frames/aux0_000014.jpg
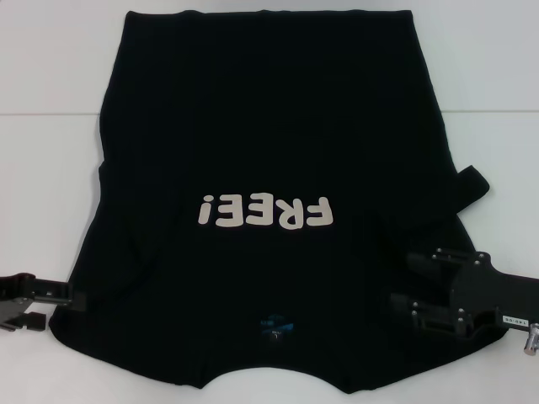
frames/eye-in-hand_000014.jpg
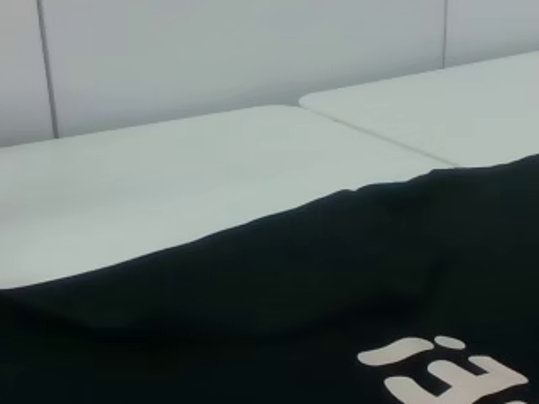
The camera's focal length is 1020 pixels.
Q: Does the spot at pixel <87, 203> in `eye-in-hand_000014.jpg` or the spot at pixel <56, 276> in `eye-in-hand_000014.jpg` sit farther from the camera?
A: The spot at pixel <87, 203> in `eye-in-hand_000014.jpg`
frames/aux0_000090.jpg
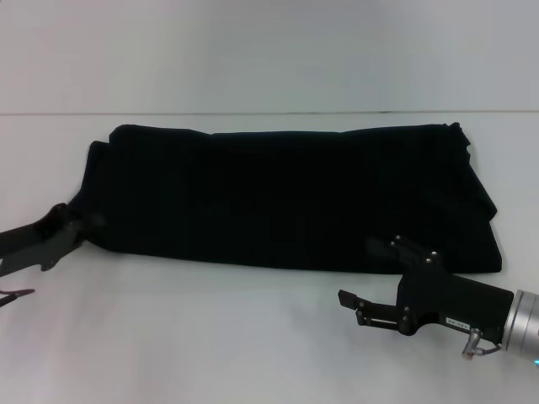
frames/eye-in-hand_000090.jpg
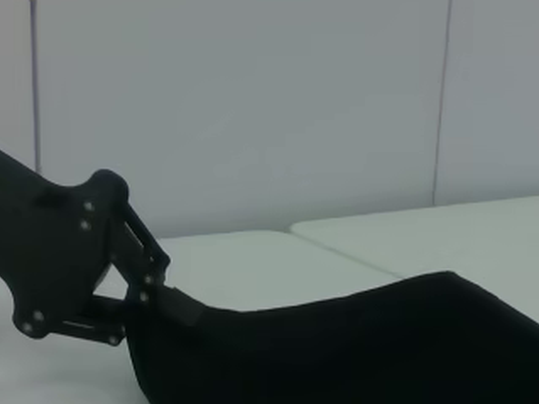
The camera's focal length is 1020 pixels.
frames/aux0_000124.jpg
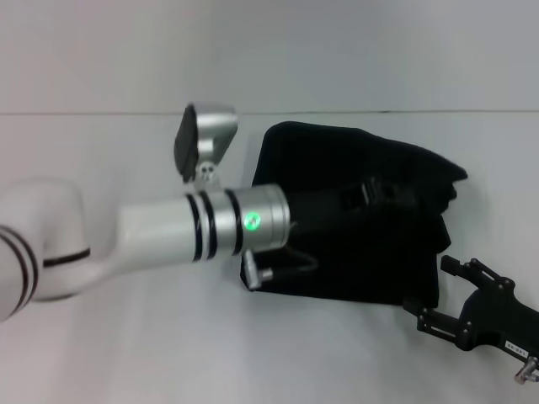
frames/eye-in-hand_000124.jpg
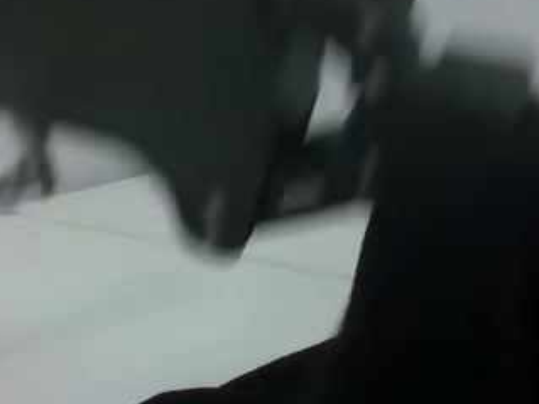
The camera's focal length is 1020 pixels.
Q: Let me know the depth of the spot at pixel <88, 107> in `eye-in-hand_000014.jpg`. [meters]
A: About 0.85 m
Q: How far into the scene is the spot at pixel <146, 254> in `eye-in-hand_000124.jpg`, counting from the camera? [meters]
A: About 0.73 m
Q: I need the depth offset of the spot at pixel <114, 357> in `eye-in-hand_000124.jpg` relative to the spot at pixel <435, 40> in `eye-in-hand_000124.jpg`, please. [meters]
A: About -0.76 m
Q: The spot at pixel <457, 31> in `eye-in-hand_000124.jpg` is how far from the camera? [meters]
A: About 1.25 m
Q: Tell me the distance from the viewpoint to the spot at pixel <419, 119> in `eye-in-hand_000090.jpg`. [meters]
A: About 0.97 m
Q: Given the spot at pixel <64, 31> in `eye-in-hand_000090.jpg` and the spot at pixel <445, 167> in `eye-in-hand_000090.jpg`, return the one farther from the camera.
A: The spot at pixel <445, 167> in `eye-in-hand_000090.jpg`
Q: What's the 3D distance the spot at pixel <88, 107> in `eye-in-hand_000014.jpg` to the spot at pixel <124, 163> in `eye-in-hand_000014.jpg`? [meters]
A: About 0.11 m
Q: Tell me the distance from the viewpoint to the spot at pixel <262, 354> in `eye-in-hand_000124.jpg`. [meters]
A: About 0.51 m
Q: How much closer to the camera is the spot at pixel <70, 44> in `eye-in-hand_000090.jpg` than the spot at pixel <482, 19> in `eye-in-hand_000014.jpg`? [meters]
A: 0.24 m
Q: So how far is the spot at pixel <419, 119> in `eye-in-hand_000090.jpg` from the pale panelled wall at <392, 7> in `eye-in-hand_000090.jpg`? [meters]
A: About 0.11 m
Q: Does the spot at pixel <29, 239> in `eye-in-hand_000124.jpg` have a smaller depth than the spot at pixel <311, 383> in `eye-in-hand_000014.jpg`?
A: No
